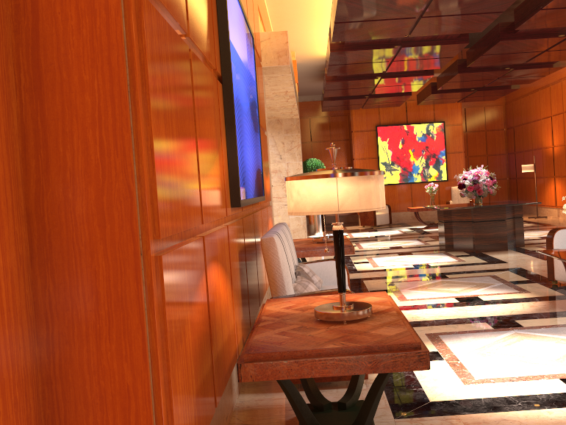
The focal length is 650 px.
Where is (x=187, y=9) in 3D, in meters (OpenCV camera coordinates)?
(-0.40, -0.86, 2.79)

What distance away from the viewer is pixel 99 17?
193 cm

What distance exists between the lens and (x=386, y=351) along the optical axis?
2.45 metres

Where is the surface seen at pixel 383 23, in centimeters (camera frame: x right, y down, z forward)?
(130, -246, 841)

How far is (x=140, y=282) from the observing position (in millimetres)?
1952

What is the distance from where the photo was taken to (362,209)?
2772 millimetres

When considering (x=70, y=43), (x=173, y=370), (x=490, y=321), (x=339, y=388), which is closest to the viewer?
(x=70, y=43)

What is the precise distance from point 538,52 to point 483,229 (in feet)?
11.1

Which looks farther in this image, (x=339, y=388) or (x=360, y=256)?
(x=360, y=256)

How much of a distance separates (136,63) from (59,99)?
9.6 inches

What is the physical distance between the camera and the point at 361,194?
2.77m

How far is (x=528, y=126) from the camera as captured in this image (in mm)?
18664

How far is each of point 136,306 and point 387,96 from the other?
569 inches

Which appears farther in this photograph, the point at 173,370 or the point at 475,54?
the point at 475,54

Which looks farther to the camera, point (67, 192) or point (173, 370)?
point (173, 370)

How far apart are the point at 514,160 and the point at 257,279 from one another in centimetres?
1681

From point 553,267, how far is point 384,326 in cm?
474

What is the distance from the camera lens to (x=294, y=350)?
8.12ft

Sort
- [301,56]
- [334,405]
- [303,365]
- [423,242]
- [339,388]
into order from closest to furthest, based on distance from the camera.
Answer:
[303,365]
[334,405]
[339,388]
[423,242]
[301,56]

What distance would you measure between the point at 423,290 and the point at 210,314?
4.71m

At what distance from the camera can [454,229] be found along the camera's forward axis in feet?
34.9

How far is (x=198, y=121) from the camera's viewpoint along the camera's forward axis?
2.87 meters

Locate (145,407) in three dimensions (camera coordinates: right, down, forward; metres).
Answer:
(-0.41, 0.58, 1.97)
